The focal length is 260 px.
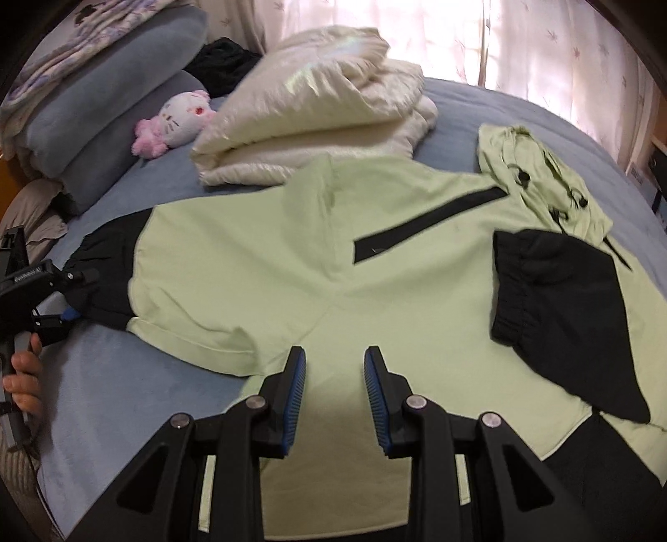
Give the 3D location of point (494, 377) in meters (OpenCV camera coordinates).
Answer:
(0.103, 0.058, 0.133)

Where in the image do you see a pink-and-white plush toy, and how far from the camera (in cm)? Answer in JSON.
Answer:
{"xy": [175, 121], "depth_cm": 40.0}

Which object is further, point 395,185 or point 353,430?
point 395,185

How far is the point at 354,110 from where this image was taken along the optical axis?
0.666 feet

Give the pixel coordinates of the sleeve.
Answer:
[109,267]

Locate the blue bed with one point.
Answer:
[124,395]

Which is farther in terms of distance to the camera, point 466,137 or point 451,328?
point 466,137

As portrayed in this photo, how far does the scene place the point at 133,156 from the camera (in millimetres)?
443

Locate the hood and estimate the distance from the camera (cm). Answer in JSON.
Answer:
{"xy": [537, 175], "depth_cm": 25.0}

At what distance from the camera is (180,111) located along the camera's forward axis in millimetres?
397

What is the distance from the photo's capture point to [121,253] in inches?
9.36

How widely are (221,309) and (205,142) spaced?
0.757 ft

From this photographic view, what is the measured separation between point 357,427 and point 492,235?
0.641ft

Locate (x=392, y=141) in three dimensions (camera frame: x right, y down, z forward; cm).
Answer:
(6.4, -15.8, 24.2)

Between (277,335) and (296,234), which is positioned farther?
(296,234)

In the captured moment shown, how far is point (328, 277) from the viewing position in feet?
0.609

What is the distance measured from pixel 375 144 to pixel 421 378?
0.748 ft

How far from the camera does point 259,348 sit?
144mm

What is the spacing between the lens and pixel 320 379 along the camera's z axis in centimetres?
14.2

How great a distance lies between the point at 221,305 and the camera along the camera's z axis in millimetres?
176

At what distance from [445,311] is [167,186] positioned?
17.23 inches

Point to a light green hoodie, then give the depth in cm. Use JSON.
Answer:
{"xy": [259, 259], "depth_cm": 21.0}
